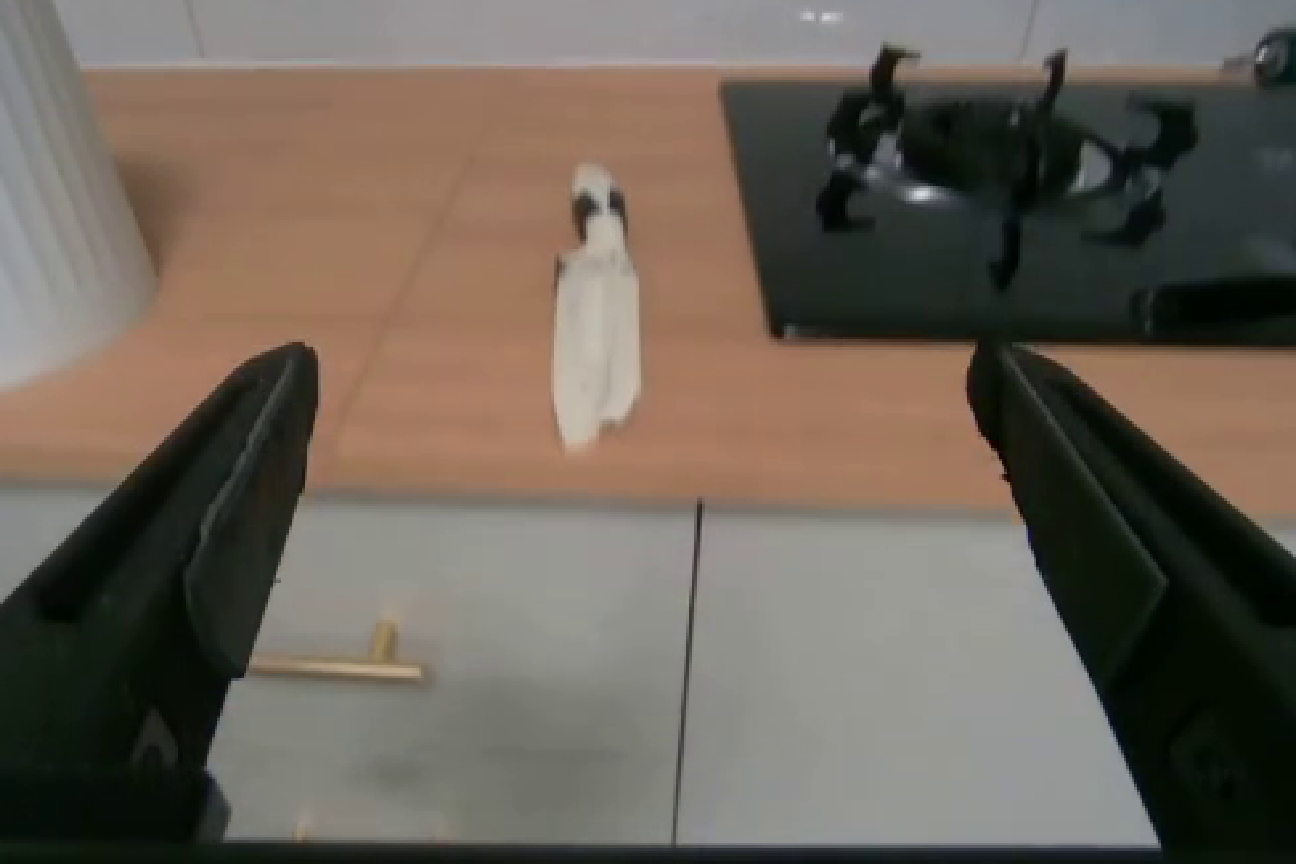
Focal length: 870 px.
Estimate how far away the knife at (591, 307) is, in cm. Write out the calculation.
Real span: about 4.4 cm
Endpoints: (552, 307), (640, 307)
Span in the image = 640 - 552 = 88 px
Distance = focal length * real span / span in the image = 870 * 4.4 / 88 = 43.5 cm
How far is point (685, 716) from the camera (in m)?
0.512
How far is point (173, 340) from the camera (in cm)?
43.7
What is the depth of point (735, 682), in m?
0.484
